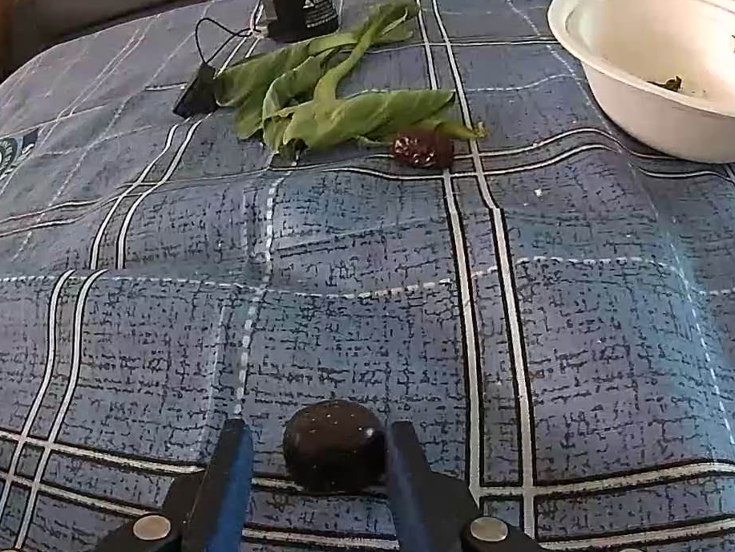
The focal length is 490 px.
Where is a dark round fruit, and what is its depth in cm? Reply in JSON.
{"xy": [333, 445], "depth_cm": 11.9}
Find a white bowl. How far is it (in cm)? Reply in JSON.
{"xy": [679, 123], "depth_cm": 15.5}
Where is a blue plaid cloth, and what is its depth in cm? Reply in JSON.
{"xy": [599, 314], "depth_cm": 13.0}
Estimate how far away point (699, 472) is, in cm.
9.5
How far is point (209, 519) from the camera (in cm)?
7.6
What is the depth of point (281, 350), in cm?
15.5
